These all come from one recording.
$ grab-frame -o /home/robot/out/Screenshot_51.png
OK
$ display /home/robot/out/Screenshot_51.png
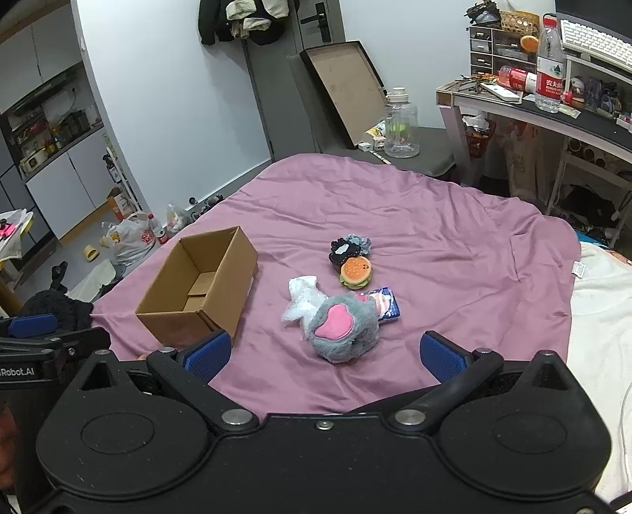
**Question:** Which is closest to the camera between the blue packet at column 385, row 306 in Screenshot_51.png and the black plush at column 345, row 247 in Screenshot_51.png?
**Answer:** blue packet

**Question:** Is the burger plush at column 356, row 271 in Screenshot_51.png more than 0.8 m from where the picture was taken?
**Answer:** no

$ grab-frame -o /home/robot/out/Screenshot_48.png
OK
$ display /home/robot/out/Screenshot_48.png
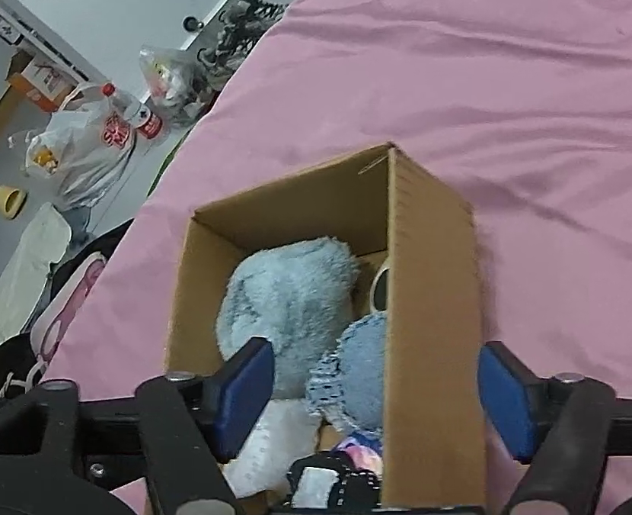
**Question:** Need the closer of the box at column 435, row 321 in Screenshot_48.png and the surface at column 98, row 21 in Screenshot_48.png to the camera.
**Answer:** box at column 435, row 321 in Screenshot_48.png

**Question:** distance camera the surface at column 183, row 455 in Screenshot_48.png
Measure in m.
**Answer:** 0.073

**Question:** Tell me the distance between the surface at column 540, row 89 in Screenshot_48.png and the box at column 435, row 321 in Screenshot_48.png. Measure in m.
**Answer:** 0.195

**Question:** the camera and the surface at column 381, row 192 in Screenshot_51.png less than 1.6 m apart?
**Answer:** yes

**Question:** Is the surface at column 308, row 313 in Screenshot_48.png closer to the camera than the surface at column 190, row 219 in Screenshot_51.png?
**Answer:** yes

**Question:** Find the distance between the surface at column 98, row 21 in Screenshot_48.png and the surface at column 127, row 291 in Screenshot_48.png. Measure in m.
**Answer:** 1.045

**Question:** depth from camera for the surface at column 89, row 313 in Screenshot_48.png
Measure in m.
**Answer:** 0.531

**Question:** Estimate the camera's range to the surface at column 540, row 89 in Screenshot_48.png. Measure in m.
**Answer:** 0.348

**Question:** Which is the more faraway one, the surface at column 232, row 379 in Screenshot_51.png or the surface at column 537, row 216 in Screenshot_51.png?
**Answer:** surface at column 537, row 216 in Screenshot_51.png

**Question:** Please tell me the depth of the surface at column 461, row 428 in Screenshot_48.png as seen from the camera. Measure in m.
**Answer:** 0.248

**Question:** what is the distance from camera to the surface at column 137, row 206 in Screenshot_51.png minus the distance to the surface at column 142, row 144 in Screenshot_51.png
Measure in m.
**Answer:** 0.318

